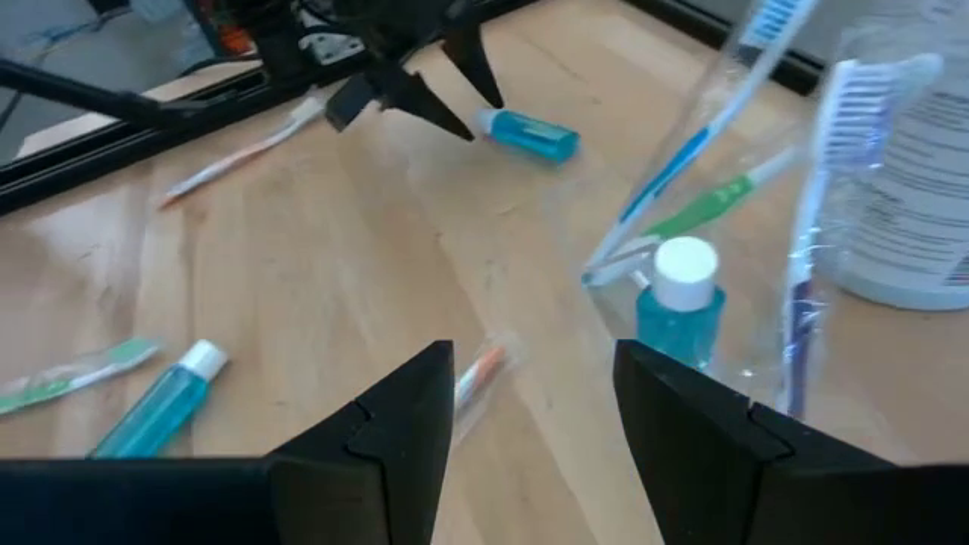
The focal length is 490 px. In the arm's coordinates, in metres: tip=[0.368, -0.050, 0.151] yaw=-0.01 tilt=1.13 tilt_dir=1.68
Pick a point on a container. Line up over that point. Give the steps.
Container: pixel (909, 197)
Where the gripper would land: (590, 544)
Error right in the picture ≈ 0.157 m
Error up in the picture ≈ 0.108 m
Picture right, in the arm's axes = (cos(yaw), sin(yaw)) = (cos(-0.01), sin(-0.01)) = (1.000, -0.010)
Picture up, in the arm's axes = (-sin(yaw), cos(yaw)) = (0.010, 1.000)
Move = error right · picture right + error up · picture up = 0.157 · (1.000, -0.010) + 0.108 · (0.010, 1.000) = (0.158, 0.106) m
Goal = tip + move = (0.368, -0.050) + (0.158, 0.106) = (0.526, 0.056) m
Length of the move = √(0.158² + 0.106²) = 0.190 m
Lined up before moving (within 0.02 m)? 0.190 ≥ 0.02, so no
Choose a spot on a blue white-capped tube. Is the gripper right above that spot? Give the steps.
Blue white-capped tube: pixel (680, 309)
Where the gripper would land: (590, 544)
Error right in the picture ≈ 0.049 m
Error up in the picture ≈ 0.059 m
Picture right, in the arm's axes = (cos(yaw), sin(yaw)) = (cos(-0.01), sin(-0.01)) = (1.000, -0.010)
Picture up, in the arm's axes = (-sin(yaw), cos(yaw)) = (0.010, 1.000)
Move = error right · picture right + error up · picture up = 0.049 · (1.000, -0.010) + 0.059 · (0.010, 1.000) = (0.050, 0.059) m
Goal = tip + move = (0.368, -0.050) + (0.050, 0.059) = (0.418, 0.009) m
Length of the move = √(0.050² + 0.059²) = 0.077 m
Lined up (within 0.02 m)? 0.077 ≥ 0.02, so no
